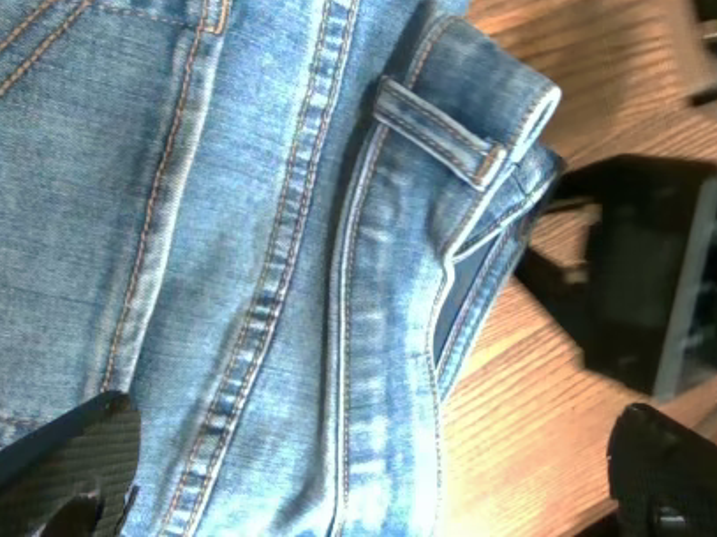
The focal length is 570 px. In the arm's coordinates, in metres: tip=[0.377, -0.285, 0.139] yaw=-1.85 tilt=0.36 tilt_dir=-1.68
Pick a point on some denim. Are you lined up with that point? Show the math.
Denim: pixel (187, 169)
Spot straight below the gripper: (269, 220)
Error right in the picture: about -0.022 m
Error up in the picture: about 0.019 m
Picture right, in the arm's axes = (cos(yaw), sin(yaw)) = (cos(-1.85), sin(-1.85)) = (-0.276, -0.961)
Picture up, in the arm's axes = (-sin(yaw), cos(yaw)) = (0.961, -0.276)
Move = error right * picture right + error up * picture up = -0.022 * (-0.276, -0.961) + 0.019 * (0.961, -0.276) = (0.024, 0.016) m
Goal = tip + move = (0.377, -0.285) + (0.024, 0.016) = (0.401, -0.269) m
Length of the move = sqrt(0.024^2 + 0.016^2) = 0.029 m
Lined up (within 0.02 m)? 0.029 >= 0.02, so no
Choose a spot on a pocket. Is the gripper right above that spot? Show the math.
Pocket: pixel (18, 50)
Spot straight below the gripper: (269, 220)
Error right in the picture: about -0.057 m
Error up in the picture: about 0.052 m
Picture right, in the arm's axes = (cos(yaw), sin(yaw)) = (cos(-1.85), sin(-1.85)) = (-0.276, -0.961)
Picture up, in the arm's axes = (-sin(yaw), cos(yaw)) = (0.961, -0.276)
Move = error right * picture right + error up * picture up = -0.057 * (-0.276, -0.961) + 0.052 * (0.961, -0.276) = (0.066, 0.040) m
Goal = tip + move = (0.377, -0.285) + (0.066, 0.040) = (0.443, -0.245) m
Length of the move = sqrt(0.066^2 + 0.040^2) = 0.077 m
Lined up (within 0.02 m)? 0.077 >= 0.02, so no
